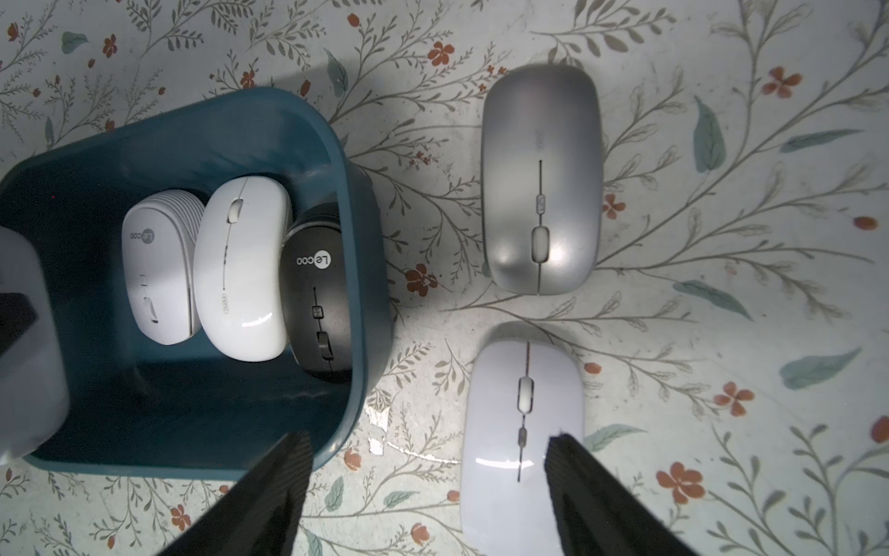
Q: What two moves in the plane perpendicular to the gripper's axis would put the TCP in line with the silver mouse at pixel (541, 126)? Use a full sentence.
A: To center the silver mouse at pixel (541, 126) on the tool axis, the gripper moves 5.1 cm to the right and 8.0 cm up.
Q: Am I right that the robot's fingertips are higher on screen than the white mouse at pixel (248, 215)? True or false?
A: False.
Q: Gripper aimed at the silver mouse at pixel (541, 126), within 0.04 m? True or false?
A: False.
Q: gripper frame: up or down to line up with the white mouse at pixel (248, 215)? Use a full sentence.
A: In the gripper's frame, the vertical direction toward the white mouse at pixel (248, 215) is up.
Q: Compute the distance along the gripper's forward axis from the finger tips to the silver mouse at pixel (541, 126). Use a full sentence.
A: Along where the gripper points, the separation between its tips and the silver mouse at pixel (541, 126) is 10.0 cm.
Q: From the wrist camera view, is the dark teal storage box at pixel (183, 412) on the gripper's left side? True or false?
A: True.
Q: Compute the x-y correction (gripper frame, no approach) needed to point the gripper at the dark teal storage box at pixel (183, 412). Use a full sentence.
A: To center the dark teal storage box at pixel (183, 412) on the tool axis, the gripper moves 17.1 cm to the left and 8.8 cm down.
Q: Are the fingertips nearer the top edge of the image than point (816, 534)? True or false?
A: True.
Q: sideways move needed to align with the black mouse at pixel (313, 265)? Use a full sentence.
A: I need to move sideways to line up with the black mouse at pixel (313, 265), and the move is 6.4 cm to the left.
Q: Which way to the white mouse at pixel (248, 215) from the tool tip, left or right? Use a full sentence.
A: The lateral correction needed for the white mouse at pixel (248, 215) is to the left.
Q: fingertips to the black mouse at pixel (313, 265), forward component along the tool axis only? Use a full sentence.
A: Moving straight along its axis, the tool tip reaches the level of the black mouse at pixel (313, 265) after 8.7 cm.
